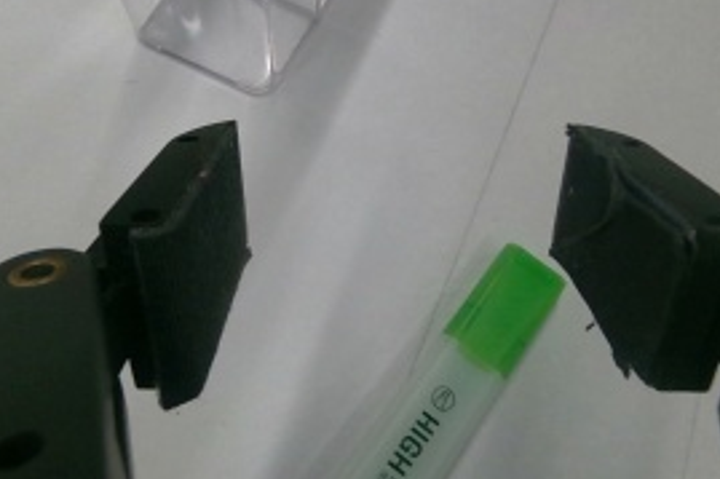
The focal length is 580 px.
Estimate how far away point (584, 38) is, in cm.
24.0
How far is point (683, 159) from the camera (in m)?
0.224
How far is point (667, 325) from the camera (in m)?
0.084
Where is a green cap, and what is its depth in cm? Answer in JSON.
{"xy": [499, 317], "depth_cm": 18.3}
